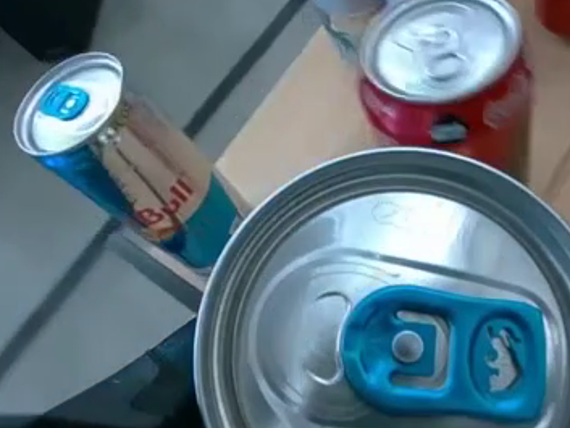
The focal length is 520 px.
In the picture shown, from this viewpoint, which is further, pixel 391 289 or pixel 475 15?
pixel 475 15

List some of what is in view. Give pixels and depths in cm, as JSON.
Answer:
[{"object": "blue can", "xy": [118, 151], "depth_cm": 21.6}]

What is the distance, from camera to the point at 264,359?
0.232 feet

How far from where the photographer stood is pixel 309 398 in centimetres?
6.8

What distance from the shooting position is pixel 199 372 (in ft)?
0.22

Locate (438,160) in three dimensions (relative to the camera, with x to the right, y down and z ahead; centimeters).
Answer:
(2.4, -0.8, 8.0)

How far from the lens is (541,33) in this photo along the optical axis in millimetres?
309

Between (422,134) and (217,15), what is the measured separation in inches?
81.53

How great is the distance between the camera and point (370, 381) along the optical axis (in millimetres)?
67

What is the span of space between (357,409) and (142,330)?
1573 millimetres

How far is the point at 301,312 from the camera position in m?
0.07

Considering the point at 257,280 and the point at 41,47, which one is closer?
the point at 257,280

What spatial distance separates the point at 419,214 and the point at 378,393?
28 mm

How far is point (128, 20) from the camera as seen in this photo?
2.30m

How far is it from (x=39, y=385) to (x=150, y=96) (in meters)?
1.06

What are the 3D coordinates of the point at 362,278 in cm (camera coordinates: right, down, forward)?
(1.1, 0.9, 7.4)

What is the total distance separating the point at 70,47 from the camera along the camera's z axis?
2.26 meters

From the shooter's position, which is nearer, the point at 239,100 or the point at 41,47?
the point at 239,100
